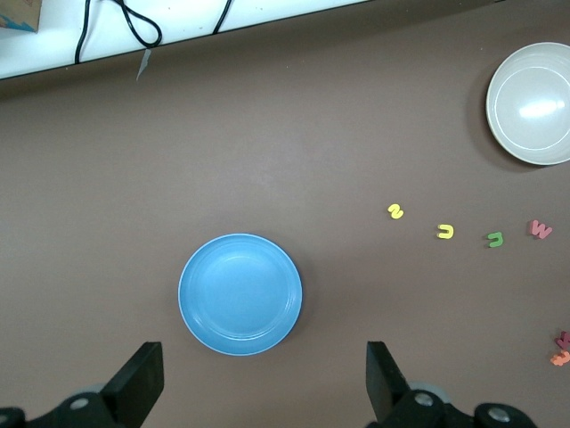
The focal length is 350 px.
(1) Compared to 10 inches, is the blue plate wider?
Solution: nope
